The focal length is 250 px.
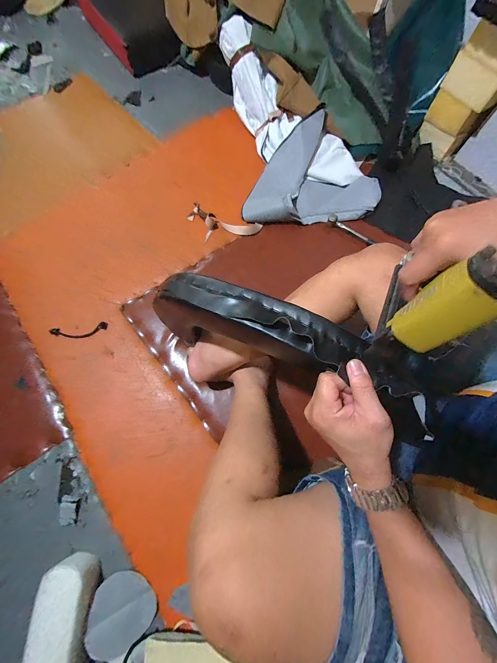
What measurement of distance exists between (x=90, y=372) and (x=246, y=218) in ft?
2.094

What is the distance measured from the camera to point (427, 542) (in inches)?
10.07

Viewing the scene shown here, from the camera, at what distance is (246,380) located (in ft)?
1.861

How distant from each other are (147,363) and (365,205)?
2.663 ft

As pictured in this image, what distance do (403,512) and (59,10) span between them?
191.7 centimetres

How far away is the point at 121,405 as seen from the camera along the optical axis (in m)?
0.649

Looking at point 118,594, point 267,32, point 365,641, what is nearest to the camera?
point 365,641

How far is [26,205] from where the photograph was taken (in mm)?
775

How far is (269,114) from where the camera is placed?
0.852 m

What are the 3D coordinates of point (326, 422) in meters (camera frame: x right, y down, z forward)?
(0.085, 0.100, 0.278)

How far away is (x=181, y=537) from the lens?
0.578 meters

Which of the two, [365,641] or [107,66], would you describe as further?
[107,66]

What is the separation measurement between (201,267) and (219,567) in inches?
27.19

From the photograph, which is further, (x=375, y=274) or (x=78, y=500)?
(x=78, y=500)

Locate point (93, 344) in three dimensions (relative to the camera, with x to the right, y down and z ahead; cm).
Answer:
(-42.0, 3.4, 68.4)

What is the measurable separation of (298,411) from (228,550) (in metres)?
0.390

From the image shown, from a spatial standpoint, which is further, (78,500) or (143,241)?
(143,241)

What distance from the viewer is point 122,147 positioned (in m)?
0.864

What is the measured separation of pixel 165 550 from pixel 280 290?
71.8cm

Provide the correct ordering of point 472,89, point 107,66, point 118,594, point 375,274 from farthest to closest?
point 107,66
point 472,89
point 118,594
point 375,274

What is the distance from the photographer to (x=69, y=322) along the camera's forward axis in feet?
2.269

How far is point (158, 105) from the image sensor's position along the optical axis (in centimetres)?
97.3

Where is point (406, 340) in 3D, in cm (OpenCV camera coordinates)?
(15.2, 0.8, 24.3)
